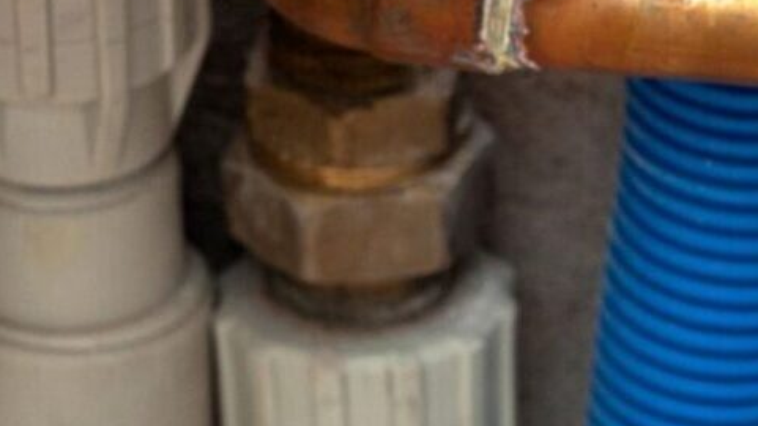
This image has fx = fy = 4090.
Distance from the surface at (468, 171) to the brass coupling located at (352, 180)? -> 2 cm
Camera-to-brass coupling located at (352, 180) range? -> 56 cm
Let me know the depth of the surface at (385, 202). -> 55 cm
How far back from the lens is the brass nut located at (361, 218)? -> 55 cm
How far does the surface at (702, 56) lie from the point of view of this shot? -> 50 cm
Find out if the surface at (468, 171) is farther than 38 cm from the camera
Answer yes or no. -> yes
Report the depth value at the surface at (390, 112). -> 55 cm
